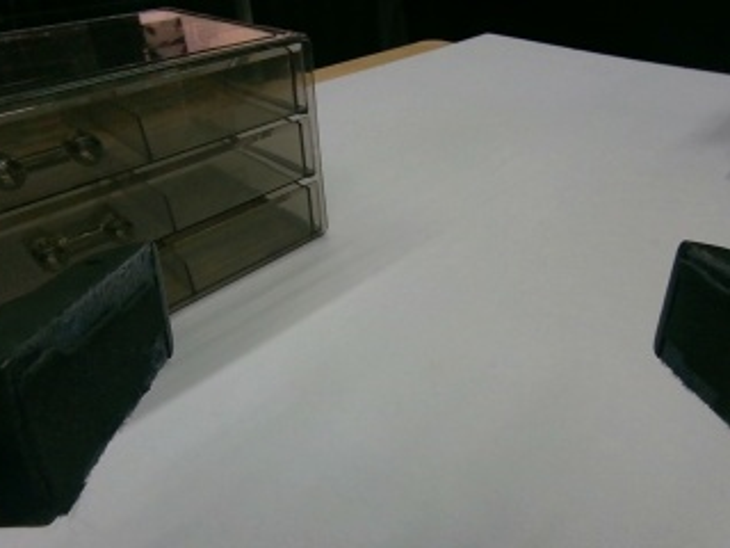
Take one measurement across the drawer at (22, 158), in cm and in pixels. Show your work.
Physical size ≈ 2.9 cm
Edges: (8, 112), (35, 199)
Size in pixels = √((35 − 8)² + (199 − 112)²) = 91 px
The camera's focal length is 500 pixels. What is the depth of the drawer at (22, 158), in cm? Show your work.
Distance from the camera = focal length × physical size ÷ size in pixels = 500 × 2.9 ÷ 91 = 15.9 cm
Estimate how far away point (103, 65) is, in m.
0.274
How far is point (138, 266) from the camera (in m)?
0.081
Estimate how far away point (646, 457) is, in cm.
17.0
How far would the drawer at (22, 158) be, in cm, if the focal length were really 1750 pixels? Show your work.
Distance from the camera = focal length × physical size ÷ size in pixels = 1750 × 2.9 ÷ 91 = 55.8 cm
